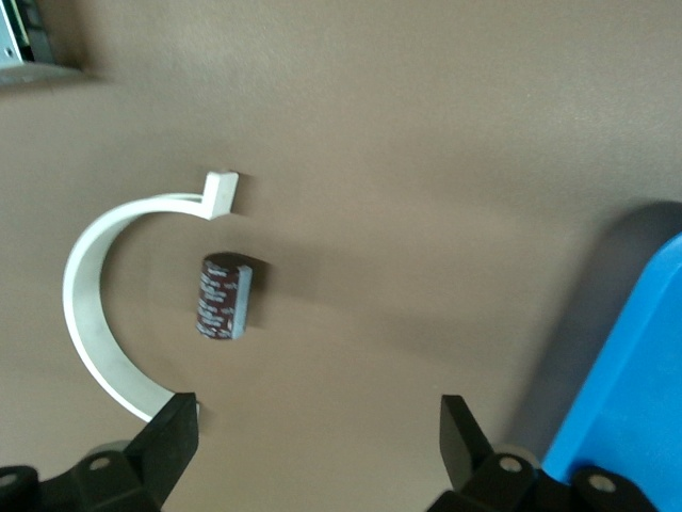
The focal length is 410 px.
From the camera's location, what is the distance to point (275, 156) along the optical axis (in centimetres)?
23.4

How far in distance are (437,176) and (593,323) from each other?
12.8cm

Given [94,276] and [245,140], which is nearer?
[245,140]

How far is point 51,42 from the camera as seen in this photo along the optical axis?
22.7cm

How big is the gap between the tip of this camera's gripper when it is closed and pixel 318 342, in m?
0.108

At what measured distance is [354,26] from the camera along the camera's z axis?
0.207m

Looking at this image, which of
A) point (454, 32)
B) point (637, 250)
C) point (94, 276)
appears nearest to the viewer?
point (454, 32)

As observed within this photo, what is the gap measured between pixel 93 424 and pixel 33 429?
0.186 feet

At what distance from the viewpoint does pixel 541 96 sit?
8.14 inches

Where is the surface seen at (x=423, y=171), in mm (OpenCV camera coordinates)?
(43, -49, 226)

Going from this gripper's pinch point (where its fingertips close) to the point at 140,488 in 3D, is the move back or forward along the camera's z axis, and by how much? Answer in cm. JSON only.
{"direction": "back", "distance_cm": 7.5}

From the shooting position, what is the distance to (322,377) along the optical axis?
28.0 cm

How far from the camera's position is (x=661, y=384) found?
0.246m

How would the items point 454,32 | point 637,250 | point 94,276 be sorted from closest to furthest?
point 454,32, point 637,250, point 94,276

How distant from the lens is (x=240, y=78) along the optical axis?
0.223m

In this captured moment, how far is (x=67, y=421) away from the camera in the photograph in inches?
12.86

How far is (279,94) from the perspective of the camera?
8.78 inches

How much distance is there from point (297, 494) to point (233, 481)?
0.170 feet

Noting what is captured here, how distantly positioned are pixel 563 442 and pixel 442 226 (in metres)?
0.142

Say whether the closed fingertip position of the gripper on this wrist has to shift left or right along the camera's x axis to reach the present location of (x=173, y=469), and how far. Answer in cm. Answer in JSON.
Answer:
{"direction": "left", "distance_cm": 4.4}

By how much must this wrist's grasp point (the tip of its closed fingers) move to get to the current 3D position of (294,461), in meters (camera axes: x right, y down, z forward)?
(-0.027, 0.088, 0.145)

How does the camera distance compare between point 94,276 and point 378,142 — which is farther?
point 94,276

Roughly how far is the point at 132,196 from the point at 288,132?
0.108 metres

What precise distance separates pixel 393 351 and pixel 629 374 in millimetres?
142

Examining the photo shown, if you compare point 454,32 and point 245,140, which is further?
point 245,140

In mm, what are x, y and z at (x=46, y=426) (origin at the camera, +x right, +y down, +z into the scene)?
(-241, 134, 331)

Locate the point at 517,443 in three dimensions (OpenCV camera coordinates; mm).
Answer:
(117, 124, 278)
